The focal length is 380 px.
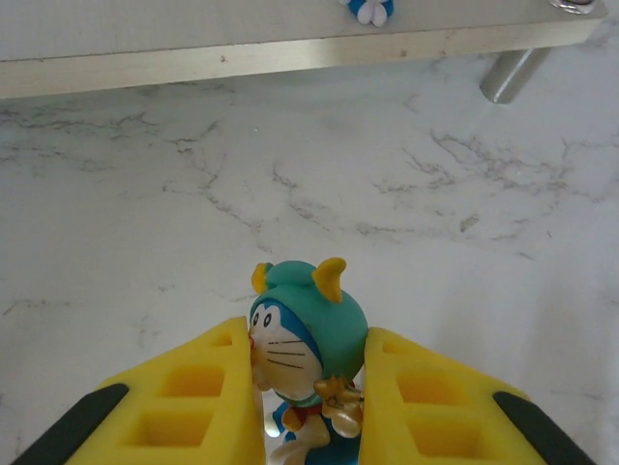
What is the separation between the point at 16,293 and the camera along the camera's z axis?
0.154 metres

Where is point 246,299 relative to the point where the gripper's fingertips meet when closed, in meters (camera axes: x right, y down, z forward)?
(-0.028, 0.001, 0.072)

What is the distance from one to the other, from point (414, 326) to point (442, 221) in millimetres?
61

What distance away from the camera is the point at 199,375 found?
71mm

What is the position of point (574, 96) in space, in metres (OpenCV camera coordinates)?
(0.191, -0.096, 0.269)

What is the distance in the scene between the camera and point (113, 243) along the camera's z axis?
17.0 centimetres

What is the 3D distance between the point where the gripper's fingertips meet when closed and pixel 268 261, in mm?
86

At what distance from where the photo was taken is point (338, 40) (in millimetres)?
157

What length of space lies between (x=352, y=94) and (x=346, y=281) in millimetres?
122

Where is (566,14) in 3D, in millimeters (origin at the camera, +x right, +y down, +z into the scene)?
(132, -110, 191)

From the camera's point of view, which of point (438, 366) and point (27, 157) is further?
point (27, 157)

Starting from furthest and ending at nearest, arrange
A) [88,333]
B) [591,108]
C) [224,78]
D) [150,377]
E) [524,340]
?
1. [591,108]
2. [224,78]
3. [524,340]
4. [88,333]
5. [150,377]

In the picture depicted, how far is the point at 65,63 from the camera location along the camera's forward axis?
13.1cm

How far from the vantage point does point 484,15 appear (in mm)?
180

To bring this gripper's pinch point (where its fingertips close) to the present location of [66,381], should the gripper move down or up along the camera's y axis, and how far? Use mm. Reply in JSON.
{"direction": "down", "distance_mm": 28}

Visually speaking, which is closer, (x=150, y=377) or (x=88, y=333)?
(x=150, y=377)

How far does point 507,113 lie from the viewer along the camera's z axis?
0.818 feet

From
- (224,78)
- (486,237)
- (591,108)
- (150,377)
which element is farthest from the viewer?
(591,108)

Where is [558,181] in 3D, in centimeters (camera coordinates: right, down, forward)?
(15.3, -3.0, 22.9)

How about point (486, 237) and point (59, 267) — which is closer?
point (59, 267)

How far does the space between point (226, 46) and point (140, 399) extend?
0.129 m

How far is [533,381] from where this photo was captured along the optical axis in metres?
0.170

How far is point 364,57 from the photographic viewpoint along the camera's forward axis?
0.554 ft

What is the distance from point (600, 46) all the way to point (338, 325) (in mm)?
356

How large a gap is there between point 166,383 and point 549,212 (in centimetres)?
22.5

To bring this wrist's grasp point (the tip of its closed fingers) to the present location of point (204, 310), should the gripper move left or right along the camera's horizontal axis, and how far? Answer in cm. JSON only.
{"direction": "left", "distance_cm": 4.6}

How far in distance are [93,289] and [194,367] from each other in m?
0.112
